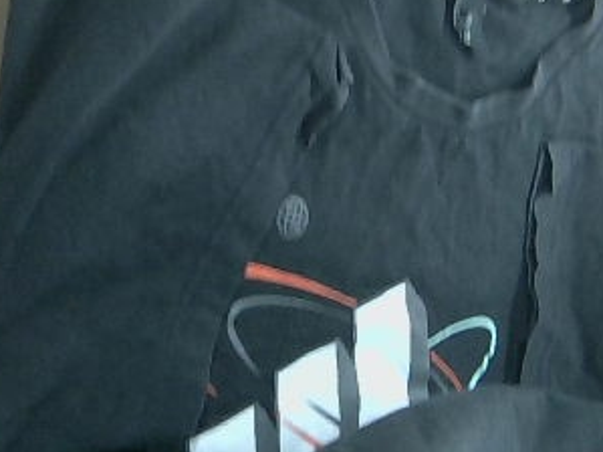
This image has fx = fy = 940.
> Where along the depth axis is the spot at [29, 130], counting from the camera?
32.8 centimetres
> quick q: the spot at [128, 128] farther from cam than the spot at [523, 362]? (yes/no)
No
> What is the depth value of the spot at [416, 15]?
44.0 centimetres
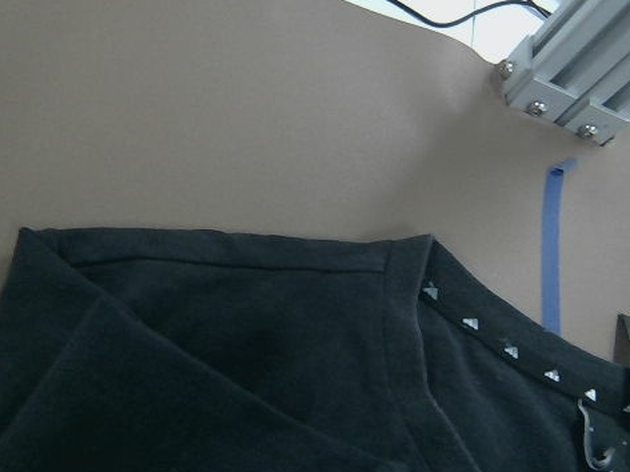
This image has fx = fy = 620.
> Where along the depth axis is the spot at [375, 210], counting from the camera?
26.5 centimetres
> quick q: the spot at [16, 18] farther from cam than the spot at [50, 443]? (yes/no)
Yes
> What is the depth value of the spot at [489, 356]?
24.7 centimetres
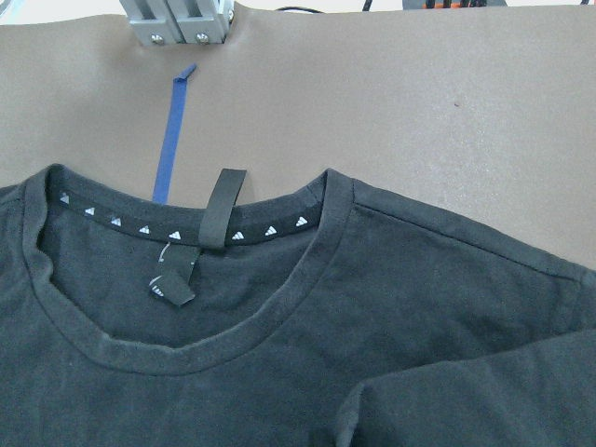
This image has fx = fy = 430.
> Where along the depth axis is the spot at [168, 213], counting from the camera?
26.4 centimetres
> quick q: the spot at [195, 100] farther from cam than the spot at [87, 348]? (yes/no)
Yes
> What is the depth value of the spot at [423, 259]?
24.1 centimetres
